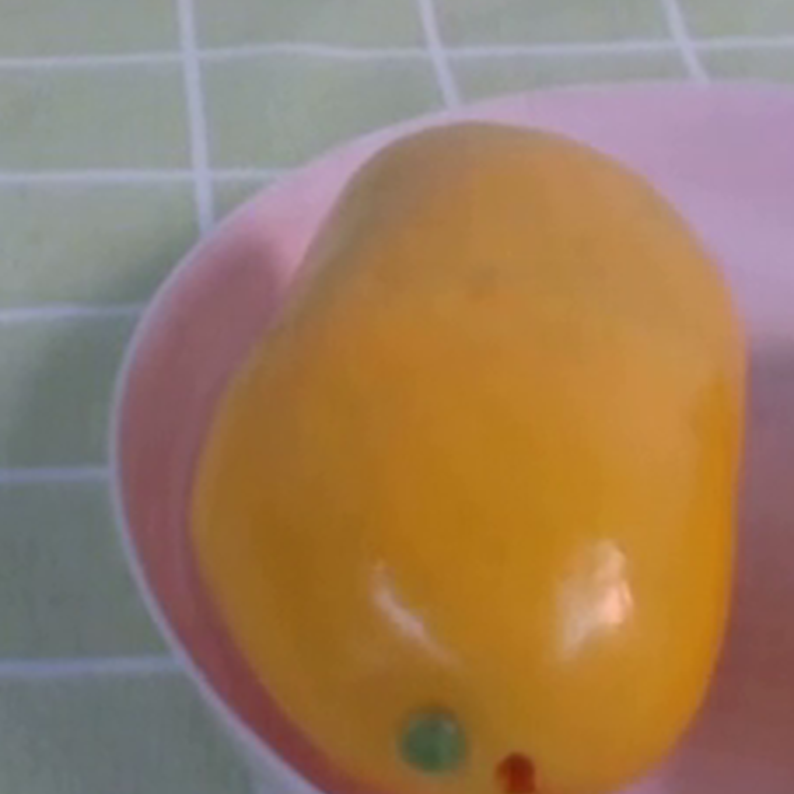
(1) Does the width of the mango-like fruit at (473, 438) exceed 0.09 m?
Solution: Nope
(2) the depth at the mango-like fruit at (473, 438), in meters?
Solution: ~0.233 m
